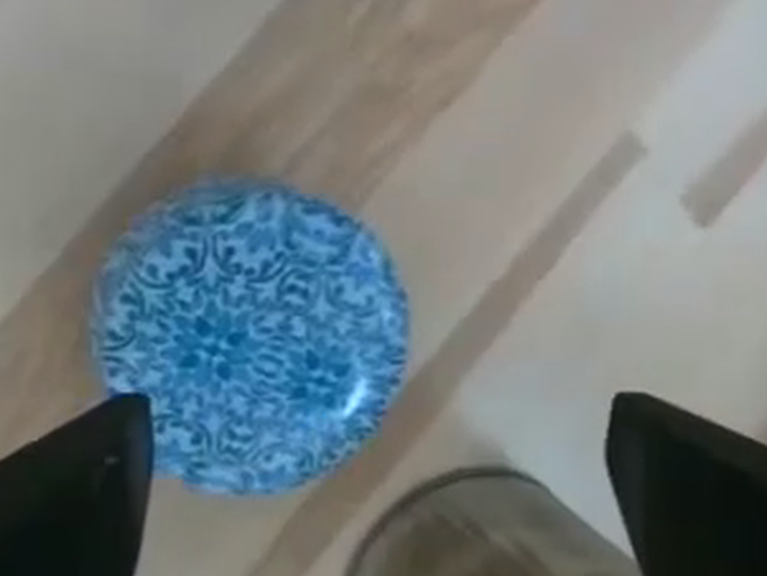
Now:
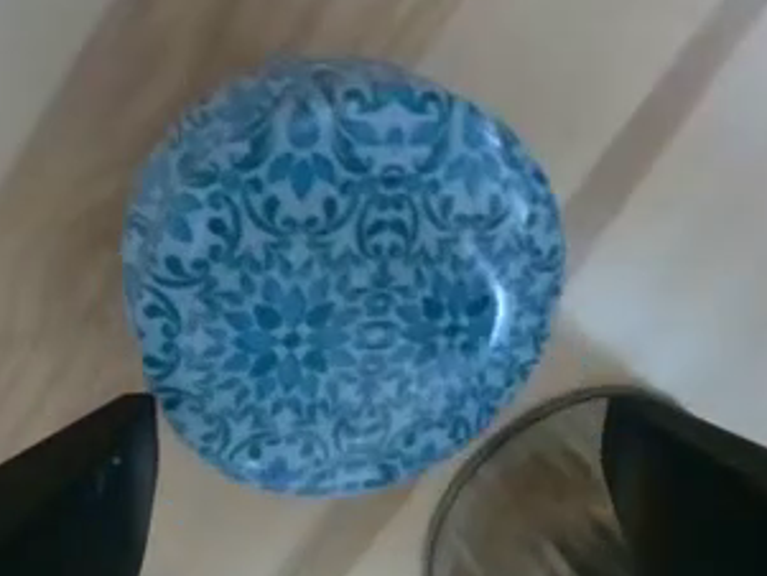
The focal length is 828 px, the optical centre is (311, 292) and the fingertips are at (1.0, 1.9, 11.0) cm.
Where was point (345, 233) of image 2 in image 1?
[270, 286]
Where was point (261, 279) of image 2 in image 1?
[207, 298]
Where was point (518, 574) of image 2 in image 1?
out of view
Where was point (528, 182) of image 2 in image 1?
[394, 295]
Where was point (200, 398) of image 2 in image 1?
[136, 372]
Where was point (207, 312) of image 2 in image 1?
[164, 309]
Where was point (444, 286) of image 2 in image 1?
[323, 346]
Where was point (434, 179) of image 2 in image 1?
[336, 271]
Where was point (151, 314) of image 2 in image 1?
[124, 301]
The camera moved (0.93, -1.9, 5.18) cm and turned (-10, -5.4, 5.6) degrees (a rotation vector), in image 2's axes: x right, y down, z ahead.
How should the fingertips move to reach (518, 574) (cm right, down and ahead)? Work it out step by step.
Same point in image 1: out of view, so can't triangulate
Depth ≈ 16.6 cm
Right of the camera = (x − centre x) × depth / focal length = (518 − 311) × 16.6 / 828 = 4.2 cm
Down from the camera = (y − centre y) × depth / focal length = (574 − 292) × 16.6 / 828 = 5.7 cm
From the fingertips = (right, down, depth) − fingertips = (4.2, 5.7, 16.6) − (1.0, 1.9, 11.0) = (3.2, 3.8, 5.6) cm
Between the fingers? no
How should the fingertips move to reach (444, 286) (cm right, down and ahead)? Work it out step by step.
Same point in image 1: (323, 346)
Lens distortion: small
With the camera's turn undone = (323, 346) rotated by (10, 5.4, -5.6) degrees = (400, 196)
Parallax in y = 196 − 286 = -90 px
Pixels from centre = 196 − 292 = -96 px
Depth = (focal length × move down − pixels from centre × move ahead) / parallax = (828 × (-1.9) − (-96) × 5.18) / (-90) = (-1573.2 − (-497.28)) / (-90) = -1075.92 / (-90) = 12.0 cm
Right of the camera = (x − centre x) × depth / focal length = (444 − 311) × 12.0 / 828 = 1.9 cm
Down from the camera = (y − centre y) × depth / focal length = (286 − 292) × 12.0 / 828 = -0.1 cm
From the fingertips = (right, down, depth) − fingertips = (1.9, -0.1, 12.0) − (1.0, 1.9, 11.0) = (0.9, -2.0, 1.0) cm
Between the fingers? no
